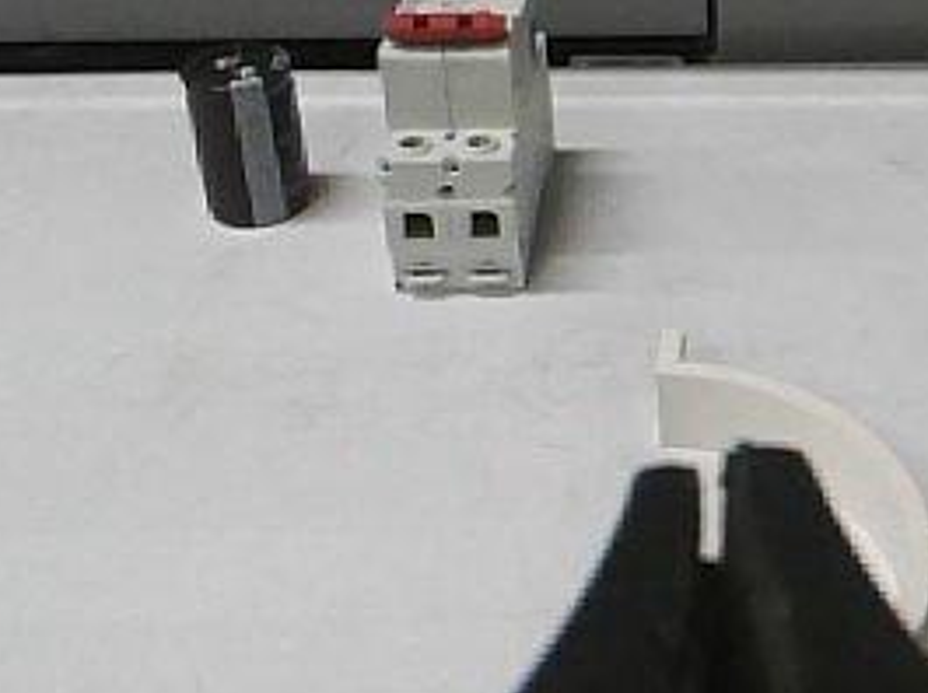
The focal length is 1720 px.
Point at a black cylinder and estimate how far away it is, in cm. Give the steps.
Pixel: (243, 106)
Opposite edges: (232, 47), (262, 227)
Apparent size = √((262 − 232)² + (227 − 47)²) = 182 px
Actual size ≈ 5.2 cm
Depth = focal length × actual size ÷ apparent size = 1720 × 5.2 ÷ 182 = 49.1 cm
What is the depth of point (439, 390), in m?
0.429
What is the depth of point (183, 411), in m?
0.425
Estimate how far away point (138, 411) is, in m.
0.425
